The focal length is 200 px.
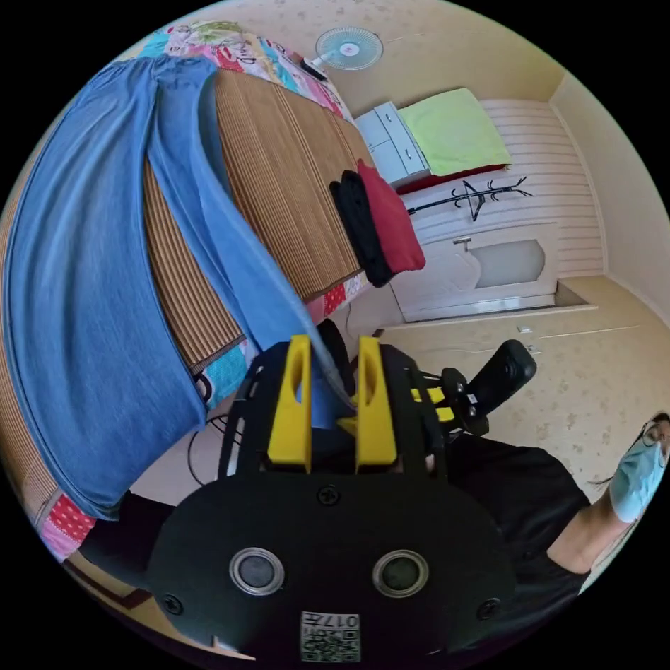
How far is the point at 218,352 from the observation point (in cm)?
25.3

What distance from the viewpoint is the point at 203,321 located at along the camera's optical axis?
233 mm

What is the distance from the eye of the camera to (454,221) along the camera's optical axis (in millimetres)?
1924

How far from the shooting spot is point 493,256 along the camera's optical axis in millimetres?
1826

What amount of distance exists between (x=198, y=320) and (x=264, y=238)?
190mm

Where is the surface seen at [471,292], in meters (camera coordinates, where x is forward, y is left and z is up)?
(2.224, -1.809, 0.571)

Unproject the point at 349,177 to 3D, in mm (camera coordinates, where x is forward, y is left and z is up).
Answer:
(540, -45, 524)

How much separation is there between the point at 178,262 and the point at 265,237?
6.51 inches

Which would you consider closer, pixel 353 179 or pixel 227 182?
pixel 227 182

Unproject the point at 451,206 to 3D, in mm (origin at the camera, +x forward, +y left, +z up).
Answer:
(1840, -1394, 1564)

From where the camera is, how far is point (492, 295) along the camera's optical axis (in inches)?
81.53

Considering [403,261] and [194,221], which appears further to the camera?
[403,261]

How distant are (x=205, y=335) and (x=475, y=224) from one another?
9.028 ft

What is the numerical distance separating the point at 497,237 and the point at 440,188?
2.968 ft

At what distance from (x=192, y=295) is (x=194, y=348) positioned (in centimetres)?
7.0

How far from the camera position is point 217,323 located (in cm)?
25.0

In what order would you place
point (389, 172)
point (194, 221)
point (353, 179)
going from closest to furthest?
point (194, 221), point (353, 179), point (389, 172)

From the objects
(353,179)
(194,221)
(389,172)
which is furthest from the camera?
(389,172)

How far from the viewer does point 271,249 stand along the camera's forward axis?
33.3cm

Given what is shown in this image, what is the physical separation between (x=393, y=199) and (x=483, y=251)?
214.6cm

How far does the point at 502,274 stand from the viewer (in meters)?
1.863

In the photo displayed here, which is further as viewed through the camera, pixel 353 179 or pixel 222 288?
pixel 353 179

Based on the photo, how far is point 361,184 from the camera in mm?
546
